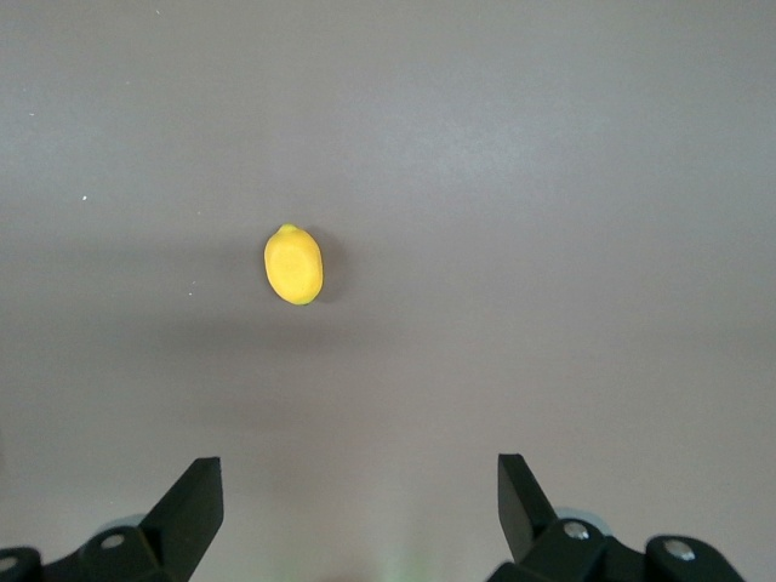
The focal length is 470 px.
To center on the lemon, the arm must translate left.
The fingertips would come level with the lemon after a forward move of 0.348 m.
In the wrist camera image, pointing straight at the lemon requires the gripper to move up.
